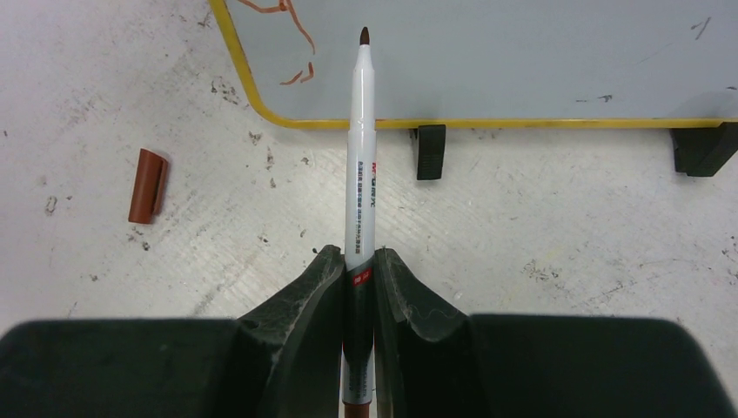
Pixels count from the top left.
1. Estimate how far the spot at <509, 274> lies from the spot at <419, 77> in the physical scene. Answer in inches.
4
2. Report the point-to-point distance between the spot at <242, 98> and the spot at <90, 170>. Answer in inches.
4
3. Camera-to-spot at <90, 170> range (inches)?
9
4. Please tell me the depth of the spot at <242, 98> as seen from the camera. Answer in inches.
9
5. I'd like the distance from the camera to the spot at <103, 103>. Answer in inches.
9
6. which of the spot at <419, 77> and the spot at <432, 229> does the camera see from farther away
spot at <432, 229>
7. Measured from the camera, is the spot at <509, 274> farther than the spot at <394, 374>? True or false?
True
